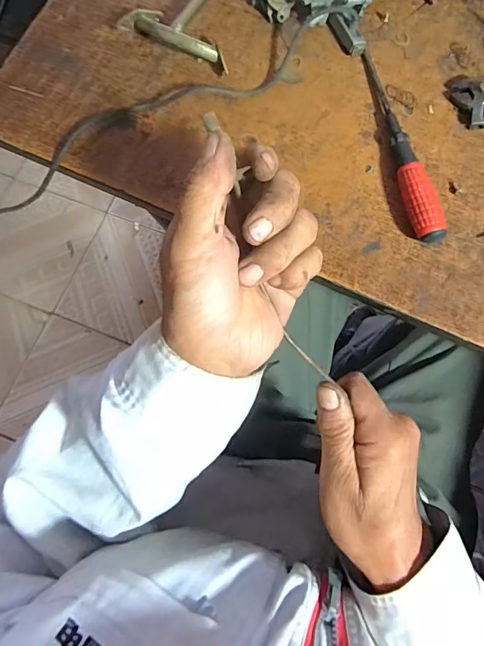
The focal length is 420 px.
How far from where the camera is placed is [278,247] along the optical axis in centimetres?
22.2

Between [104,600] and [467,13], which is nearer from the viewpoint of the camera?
[104,600]

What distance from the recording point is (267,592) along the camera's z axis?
29.8cm

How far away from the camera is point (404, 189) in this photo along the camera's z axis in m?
0.272

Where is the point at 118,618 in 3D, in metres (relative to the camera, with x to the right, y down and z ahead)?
(-0.058, 0.145, 0.254)

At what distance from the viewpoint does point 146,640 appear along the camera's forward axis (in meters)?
0.253

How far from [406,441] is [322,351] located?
29.8 cm

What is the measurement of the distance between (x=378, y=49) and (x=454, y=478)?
47.9 cm

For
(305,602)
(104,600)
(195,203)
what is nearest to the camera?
(195,203)

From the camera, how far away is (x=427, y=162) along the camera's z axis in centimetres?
28.7

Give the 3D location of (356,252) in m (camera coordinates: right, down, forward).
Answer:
(0.084, -0.053, 0.289)

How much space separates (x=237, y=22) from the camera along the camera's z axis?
318 mm

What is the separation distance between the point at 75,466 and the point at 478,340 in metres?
0.282

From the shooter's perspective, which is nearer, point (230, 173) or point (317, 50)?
point (230, 173)

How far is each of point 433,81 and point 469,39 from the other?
0.169 feet

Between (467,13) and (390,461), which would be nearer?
(390,461)

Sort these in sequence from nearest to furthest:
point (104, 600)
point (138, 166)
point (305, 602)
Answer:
1. point (104, 600)
2. point (305, 602)
3. point (138, 166)

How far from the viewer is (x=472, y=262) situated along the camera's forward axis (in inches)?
10.87

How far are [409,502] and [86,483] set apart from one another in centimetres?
20.9

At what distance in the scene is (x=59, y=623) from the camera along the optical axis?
9.54 inches

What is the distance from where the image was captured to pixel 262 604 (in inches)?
11.34

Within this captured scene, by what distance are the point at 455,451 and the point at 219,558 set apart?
338 mm

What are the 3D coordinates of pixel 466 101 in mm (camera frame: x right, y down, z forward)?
(173, -172, 277)
